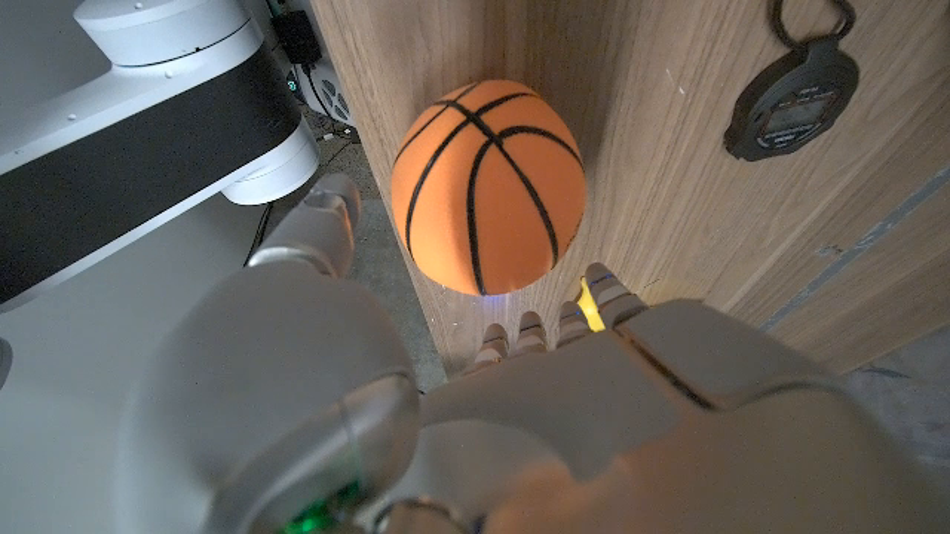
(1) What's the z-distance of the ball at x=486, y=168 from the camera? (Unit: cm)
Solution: About 15.3 centimetres.
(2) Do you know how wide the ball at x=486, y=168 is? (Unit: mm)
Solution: About 102 millimetres.
